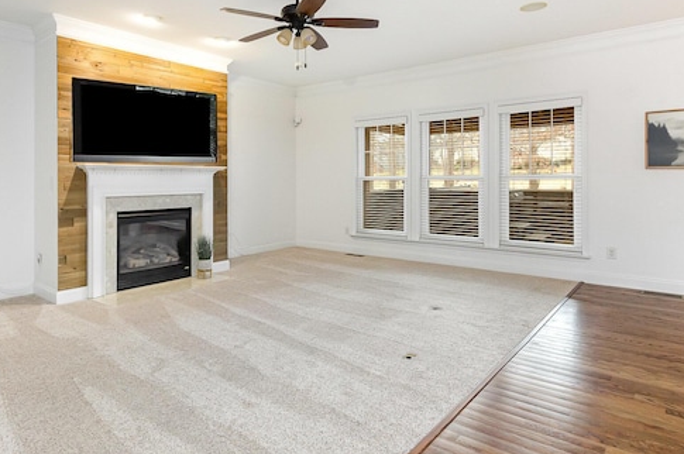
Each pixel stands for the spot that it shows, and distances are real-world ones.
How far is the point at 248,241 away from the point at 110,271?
2828mm

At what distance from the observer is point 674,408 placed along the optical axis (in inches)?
106

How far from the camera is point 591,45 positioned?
5.66 m

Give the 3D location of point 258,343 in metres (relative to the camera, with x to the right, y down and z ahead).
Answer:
(-0.64, 0.88, 3.50)

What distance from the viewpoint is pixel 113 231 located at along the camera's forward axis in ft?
16.2

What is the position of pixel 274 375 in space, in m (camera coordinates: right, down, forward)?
(-0.44, 0.95, 2.94)

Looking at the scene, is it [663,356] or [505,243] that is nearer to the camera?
[663,356]

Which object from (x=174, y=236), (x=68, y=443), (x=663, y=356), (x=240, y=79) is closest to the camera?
(x=68, y=443)

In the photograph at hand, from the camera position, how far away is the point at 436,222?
7028 millimetres

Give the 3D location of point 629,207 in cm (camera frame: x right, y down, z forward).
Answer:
(320, -21, 554)

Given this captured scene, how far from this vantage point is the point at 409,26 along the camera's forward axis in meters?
5.12

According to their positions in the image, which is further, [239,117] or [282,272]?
[239,117]

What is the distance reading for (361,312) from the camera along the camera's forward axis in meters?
4.39

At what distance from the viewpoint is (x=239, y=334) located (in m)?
3.68

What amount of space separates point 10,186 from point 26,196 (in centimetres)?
18

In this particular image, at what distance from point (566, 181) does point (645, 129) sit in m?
0.95

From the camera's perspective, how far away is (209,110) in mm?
5936

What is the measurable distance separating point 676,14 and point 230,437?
18.7 feet

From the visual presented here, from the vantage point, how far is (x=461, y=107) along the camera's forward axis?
21.7 ft

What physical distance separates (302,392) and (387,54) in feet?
15.7

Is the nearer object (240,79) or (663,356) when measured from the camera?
(663,356)

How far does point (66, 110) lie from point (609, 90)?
589 cm

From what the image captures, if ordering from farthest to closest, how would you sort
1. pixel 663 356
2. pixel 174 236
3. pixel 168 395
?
pixel 174 236 > pixel 663 356 > pixel 168 395
